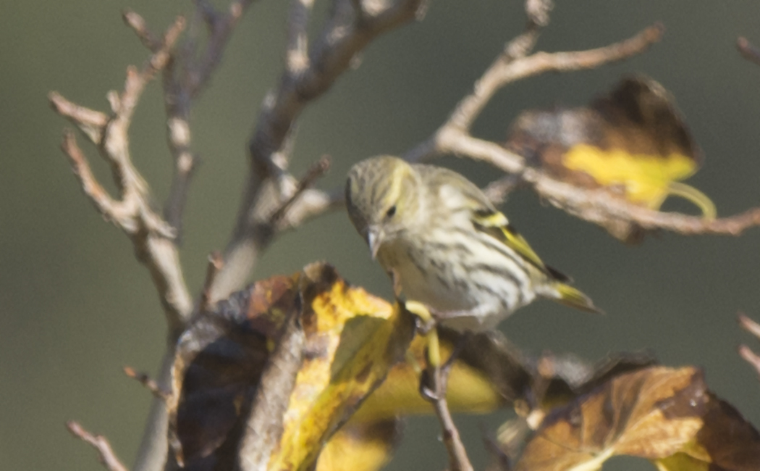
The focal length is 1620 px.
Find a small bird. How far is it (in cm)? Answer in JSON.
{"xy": [449, 245], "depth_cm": 62.6}
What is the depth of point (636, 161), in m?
0.489
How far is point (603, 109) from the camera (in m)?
0.499
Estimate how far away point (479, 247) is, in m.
0.640
